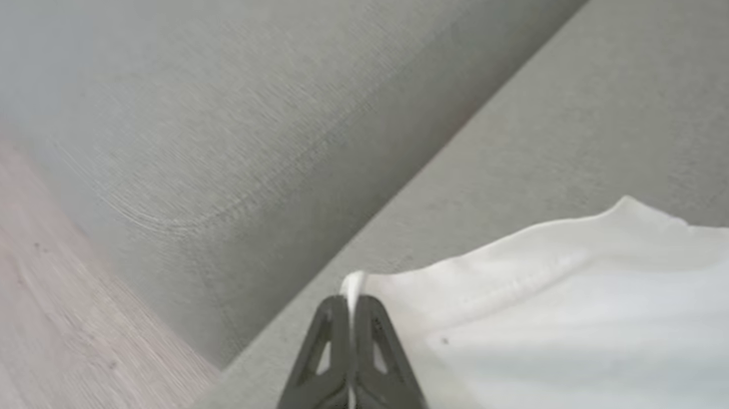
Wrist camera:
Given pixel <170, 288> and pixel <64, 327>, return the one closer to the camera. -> pixel <170, 288>
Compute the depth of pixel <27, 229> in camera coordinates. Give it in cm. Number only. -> 89.3
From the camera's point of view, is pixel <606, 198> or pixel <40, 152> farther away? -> pixel <40, 152>
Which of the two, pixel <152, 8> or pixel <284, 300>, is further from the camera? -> pixel <152, 8>
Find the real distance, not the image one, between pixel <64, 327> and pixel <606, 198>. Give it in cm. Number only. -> 78.8
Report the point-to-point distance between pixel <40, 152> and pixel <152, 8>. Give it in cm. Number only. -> 17.5
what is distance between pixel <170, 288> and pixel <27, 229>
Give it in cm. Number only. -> 72.2
